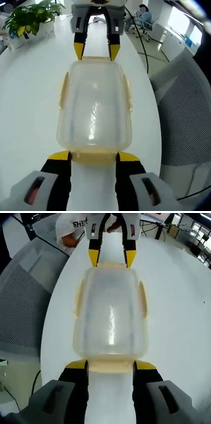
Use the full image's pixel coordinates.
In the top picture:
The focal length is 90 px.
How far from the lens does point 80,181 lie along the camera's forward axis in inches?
5.75

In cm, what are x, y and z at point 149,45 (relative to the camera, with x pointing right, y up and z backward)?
(131.6, 170.1, -203.7)

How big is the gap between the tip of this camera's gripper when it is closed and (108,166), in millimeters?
94

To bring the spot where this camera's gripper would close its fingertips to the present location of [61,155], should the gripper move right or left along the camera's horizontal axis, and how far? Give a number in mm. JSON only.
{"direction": "left", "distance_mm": 31}

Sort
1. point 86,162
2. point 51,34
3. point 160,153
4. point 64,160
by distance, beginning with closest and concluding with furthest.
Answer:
point 64,160, point 86,162, point 160,153, point 51,34

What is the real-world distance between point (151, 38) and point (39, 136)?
3759mm

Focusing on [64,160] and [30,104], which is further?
[30,104]

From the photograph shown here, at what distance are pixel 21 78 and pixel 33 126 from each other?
0.721 ft

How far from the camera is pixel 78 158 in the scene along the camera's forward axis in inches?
4.03

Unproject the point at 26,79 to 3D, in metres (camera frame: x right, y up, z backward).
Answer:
(-0.285, 0.099, -0.239)

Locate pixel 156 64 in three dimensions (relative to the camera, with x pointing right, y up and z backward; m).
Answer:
(1.102, 0.859, -1.635)

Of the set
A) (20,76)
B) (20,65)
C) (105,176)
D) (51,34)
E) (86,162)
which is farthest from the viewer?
(51,34)

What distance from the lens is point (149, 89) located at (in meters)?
0.272

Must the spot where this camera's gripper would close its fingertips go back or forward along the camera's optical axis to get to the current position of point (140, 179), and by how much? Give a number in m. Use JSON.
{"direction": "back", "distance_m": 0.071}

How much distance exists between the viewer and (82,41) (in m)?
0.146

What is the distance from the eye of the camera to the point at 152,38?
238.2cm

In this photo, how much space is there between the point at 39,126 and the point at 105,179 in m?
0.201

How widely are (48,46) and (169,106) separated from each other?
1.871 ft

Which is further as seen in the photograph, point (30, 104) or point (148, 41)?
point (148, 41)

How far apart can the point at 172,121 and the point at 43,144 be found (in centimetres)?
35.8

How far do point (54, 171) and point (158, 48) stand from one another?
3171 millimetres

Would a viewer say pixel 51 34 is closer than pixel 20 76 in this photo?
No

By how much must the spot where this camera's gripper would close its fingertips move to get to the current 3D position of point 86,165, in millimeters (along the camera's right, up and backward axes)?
(-20, -72, -43)

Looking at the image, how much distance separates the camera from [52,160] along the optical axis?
7.1 centimetres

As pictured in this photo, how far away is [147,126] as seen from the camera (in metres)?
0.219

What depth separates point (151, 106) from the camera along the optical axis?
9.68 inches

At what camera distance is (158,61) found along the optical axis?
5.652ft
